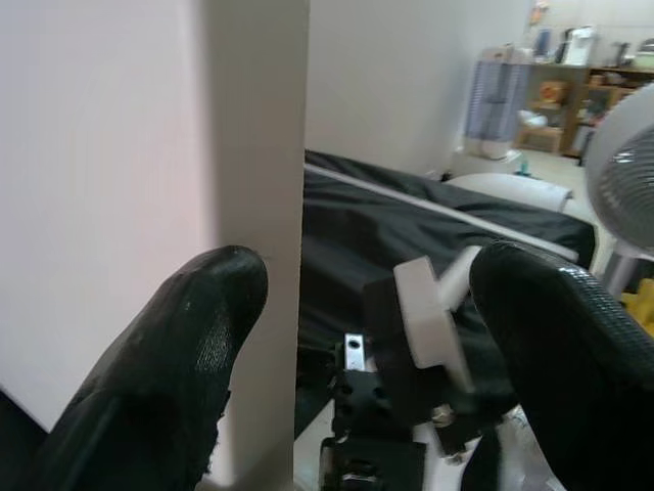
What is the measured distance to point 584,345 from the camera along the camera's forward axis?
0.064 m

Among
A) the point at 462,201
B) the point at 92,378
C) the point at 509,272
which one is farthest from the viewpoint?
the point at 462,201

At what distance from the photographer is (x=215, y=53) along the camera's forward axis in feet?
0.284

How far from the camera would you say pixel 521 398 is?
0.081 metres

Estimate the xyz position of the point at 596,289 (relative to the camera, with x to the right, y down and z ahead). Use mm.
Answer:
(45, 8, 70)

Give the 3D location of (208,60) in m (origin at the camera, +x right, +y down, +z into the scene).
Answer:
(-0.025, -0.039, 0.087)

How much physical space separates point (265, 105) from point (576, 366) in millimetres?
83

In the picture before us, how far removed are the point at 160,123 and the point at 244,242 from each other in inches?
1.35

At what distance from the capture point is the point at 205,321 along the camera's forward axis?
2.74 inches

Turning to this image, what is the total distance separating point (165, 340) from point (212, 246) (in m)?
0.041

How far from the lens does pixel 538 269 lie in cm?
7.8

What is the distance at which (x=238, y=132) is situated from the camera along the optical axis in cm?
9.6

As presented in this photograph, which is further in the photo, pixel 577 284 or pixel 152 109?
pixel 152 109

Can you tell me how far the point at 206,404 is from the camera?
68mm

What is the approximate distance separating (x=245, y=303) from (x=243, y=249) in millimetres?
13

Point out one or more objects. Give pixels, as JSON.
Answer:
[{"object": "distant wooden shelf", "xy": [571, 103]}]

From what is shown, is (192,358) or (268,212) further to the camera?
(268,212)

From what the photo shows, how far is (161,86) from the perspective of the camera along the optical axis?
0.093 m
